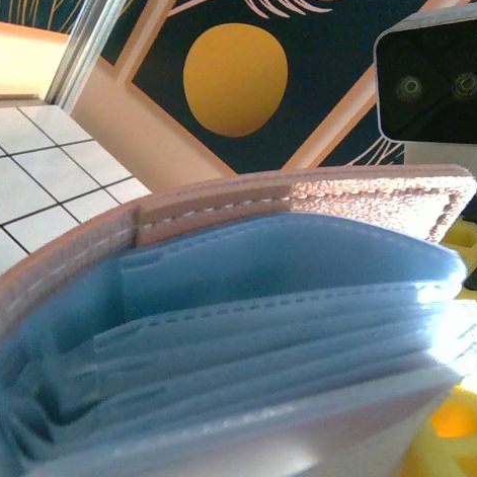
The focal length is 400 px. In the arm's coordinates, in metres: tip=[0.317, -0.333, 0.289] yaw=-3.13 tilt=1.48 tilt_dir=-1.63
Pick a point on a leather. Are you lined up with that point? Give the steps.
Leather: at (413, 201)
Spot straight below the gripper: (209, 382)
Gap right in the picture ≈ 0.011 m
Gap up in the picture ≈ 0.013 m
Picture right, in the arm's axes = (cos(yaw), sin(yaw)) = (cos(-3.13), sin(-3.13)) = (-1.000, -0.012)
Picture up, in the arm's axes = (-sin(yaw), cos(yaw)) = (0.012, -1.000)
Move = gap right × picture right + gap up × picture up = 0.011 × (-1.000, -0.012) + 0.013 × (0.012, -1.000) = (-0.011, -0.013) m
New position = tip + move = (0.317, -0.333) + (-0.011, -0.013) = (0.306, -0.346) m
Distance to move = √((-0.011)² + (-0.013)²) = 0.017 m
Lined up (within 0.02 m)? 0.017 < 0.02, so yes
